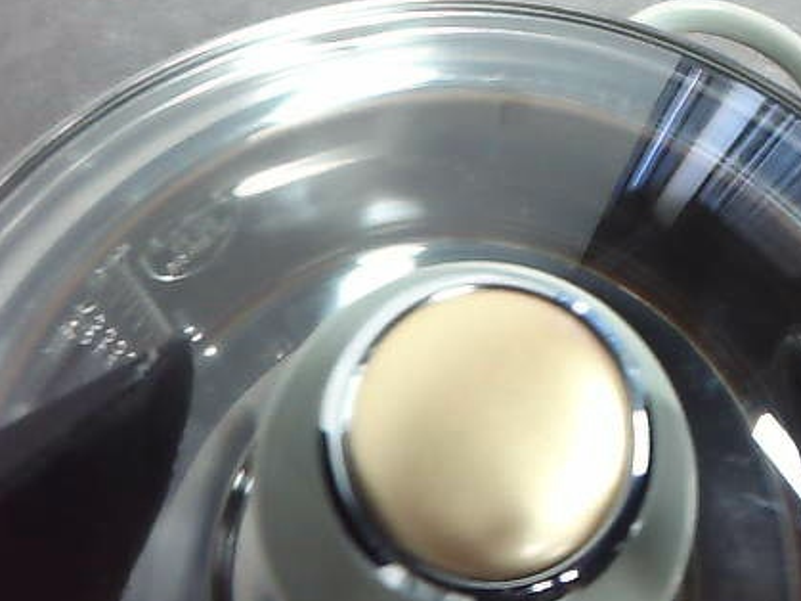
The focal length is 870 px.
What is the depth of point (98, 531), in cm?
10.4
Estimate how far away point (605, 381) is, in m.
0.124
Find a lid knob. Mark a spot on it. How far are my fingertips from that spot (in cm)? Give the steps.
Where the fingertips would meet: pixel (487, 362), depth ≈ 13.3 cm
Lid knob: pixel (488, 433), depth ≈ 11.9 cm
Forward = object depth - fingertip depth = 11.9 - 13.3 = -1.4 cm
Right of the fingertips ≈ 0.0 cm
Down from the fingertips ≈ 0.7 cm
Straight-line distance = √(forward² + right² + down²) = √((-1.4)² + 0.0² + 0.7²) = 1.6 cm
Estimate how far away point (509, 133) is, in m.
0.234
